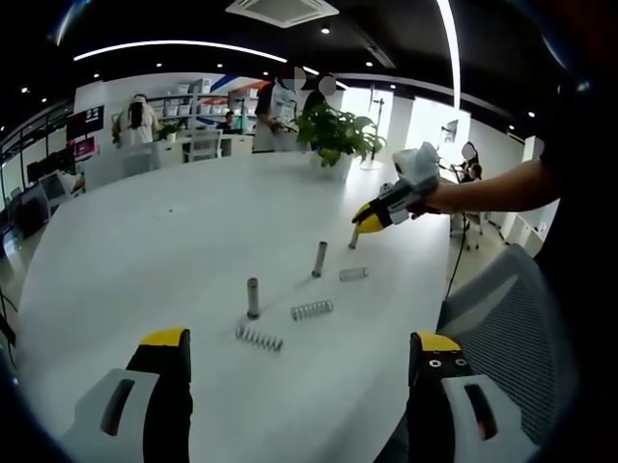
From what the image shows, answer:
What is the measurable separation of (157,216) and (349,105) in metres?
5.71

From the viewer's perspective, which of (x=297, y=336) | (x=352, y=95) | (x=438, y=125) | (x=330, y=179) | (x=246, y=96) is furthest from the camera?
(x=352, y=95)

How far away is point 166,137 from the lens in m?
2.23

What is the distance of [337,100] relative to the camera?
468.5cm

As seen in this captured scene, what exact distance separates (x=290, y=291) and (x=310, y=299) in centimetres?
3.0

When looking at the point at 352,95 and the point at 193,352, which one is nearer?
the point at 193,352

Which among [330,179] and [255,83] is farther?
[255,83]

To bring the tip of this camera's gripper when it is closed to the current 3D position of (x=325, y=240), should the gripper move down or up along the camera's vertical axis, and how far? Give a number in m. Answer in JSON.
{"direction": "up", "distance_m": 0.056}

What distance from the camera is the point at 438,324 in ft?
0.86

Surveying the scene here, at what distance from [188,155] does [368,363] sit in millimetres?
2854

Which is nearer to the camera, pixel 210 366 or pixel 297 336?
pixel 210 366

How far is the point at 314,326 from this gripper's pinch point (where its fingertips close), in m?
0.12

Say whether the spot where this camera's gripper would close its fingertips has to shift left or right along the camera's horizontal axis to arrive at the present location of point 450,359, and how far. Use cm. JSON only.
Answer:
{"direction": "right", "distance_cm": 6.4}

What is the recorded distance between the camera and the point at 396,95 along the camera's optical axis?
3.81 metres

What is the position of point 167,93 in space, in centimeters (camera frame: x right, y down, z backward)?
(-302.4, -322.9, -284.1)

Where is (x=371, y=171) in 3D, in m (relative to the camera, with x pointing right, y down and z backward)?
(0.428, -0.442, -1.221)

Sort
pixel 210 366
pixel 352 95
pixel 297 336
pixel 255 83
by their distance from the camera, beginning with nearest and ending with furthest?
pixel 210 366 < pixel 297 336 < pixel 255 83 < pixel 352 95

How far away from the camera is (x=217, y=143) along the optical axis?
2372 millimetres

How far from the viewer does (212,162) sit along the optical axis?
3.049 feet

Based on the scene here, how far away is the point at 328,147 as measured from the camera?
735 mm

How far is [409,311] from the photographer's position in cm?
26.0

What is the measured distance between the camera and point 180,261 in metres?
0.29

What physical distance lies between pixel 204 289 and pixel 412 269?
359mm

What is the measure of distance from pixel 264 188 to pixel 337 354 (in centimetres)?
54.3

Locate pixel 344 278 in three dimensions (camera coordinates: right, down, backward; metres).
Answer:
(0.061, 0.060, -0.311)

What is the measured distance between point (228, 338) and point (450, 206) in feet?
1.26

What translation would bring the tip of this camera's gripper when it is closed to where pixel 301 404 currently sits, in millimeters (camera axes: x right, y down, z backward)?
(-6, 95, -29)
